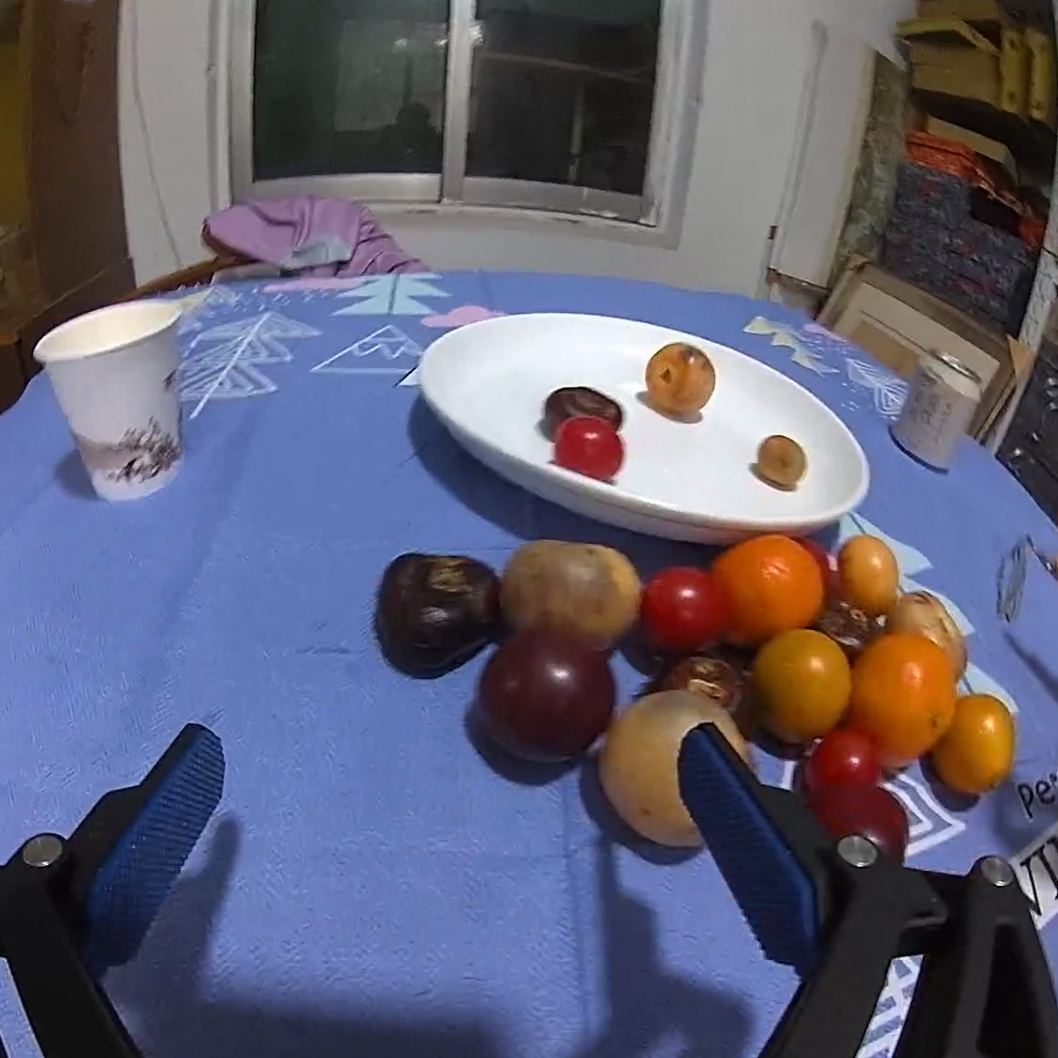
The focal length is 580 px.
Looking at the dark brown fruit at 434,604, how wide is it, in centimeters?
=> I'd estimate 4.1 centimeters.
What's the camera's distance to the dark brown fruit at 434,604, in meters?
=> The camera is 0.185 meters from the dark brown fruit at 434,604.
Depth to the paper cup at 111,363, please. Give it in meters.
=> The paper cup at 111,363 sits about 0.203 meters away.
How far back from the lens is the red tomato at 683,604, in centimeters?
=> Somewhere near 17.7 centimeters.
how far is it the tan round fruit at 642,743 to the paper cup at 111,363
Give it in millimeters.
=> ~244 millimeters
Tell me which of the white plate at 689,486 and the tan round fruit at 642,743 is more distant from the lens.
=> The white plate lies farther out.
